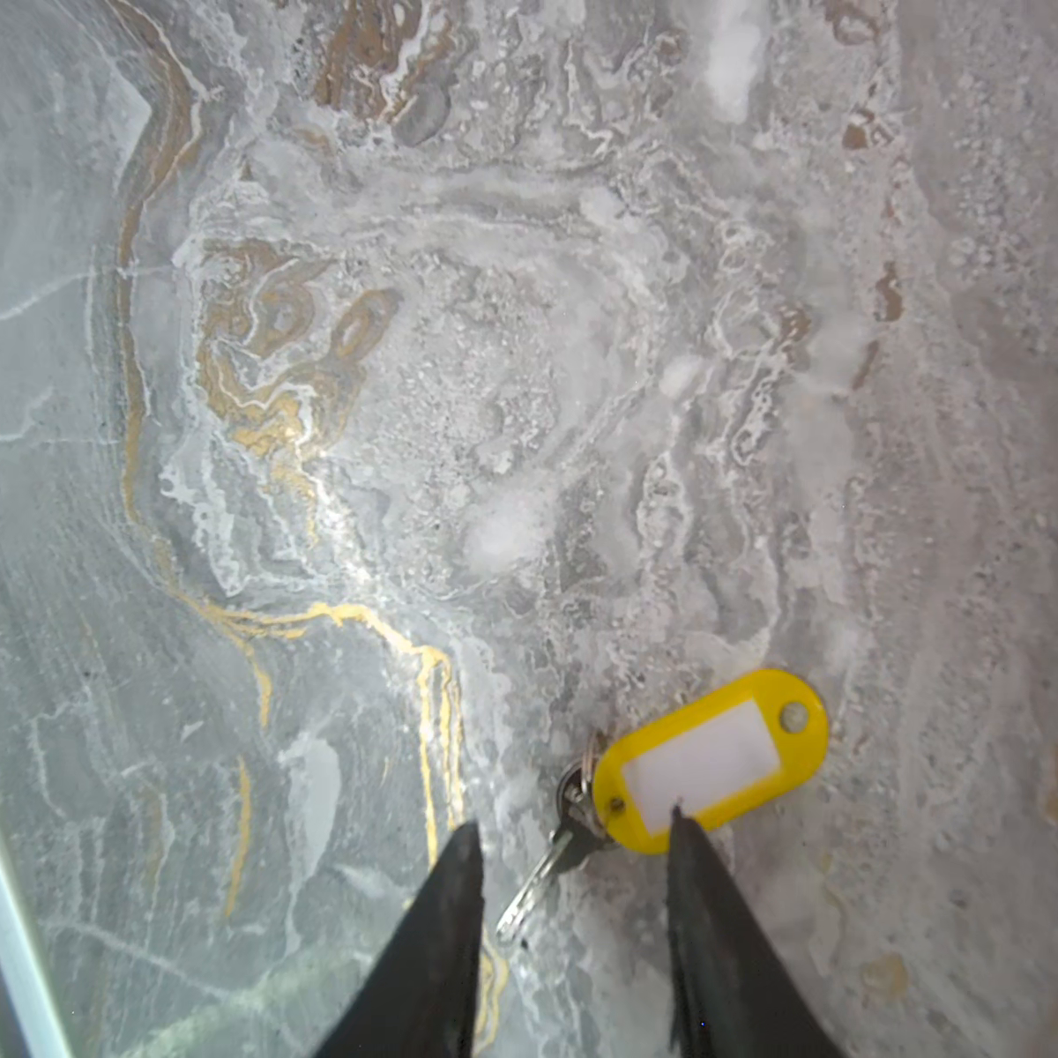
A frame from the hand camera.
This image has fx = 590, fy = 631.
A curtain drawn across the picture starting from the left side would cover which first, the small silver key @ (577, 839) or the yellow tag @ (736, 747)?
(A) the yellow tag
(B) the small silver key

B

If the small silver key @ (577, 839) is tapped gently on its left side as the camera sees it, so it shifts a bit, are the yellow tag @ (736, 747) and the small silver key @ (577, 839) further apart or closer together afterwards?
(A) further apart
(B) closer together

B

